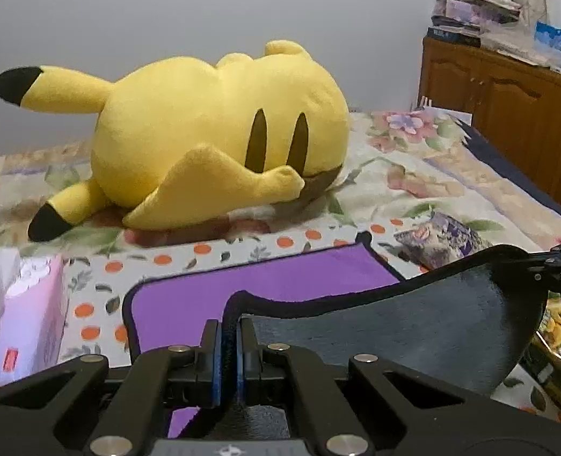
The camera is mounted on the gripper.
Prompt: Would you say pixel [460, 105] is behind pixel [438, 292], depth-wise, from the camera's view?
Options: No | Yes
Response: Yes

Prompt: Would you say pixel [137, 58] is behind pixel [401, 29], depth-wise, from the camera's view?
Options: Yes | No
Response: No

Prompt: Would you say pixel [141, 5] is behind pixel [37, 178], depth-wise, from the camera's view?
Options: No | Yes
Response: Yes

Prompt: Please give distance of pixel [141, 5] from pixel [460, 105].
Options: 0.7 meters | 1.4 meters | 2.7 meters | 5.2 meters
Response: 1.4 meters

Prompt: What depth does the camera see pixel [200, 238] at?
Options: 0.3 meters | 0.5 meters
Response: 0.5 meters

Prompt: How far is it from pixel [438, 292] over to pixel [401, 29]?
Options: 2.9 meters | 1.8 meters
Response: 1.8 meters

Prompt: From pixel [137, 58], how far is pixel [200, 238]?
Options: 0.1 meters | 0.6 meters | 1.2 meters | 0.3 meters
Response: 1.2 meters

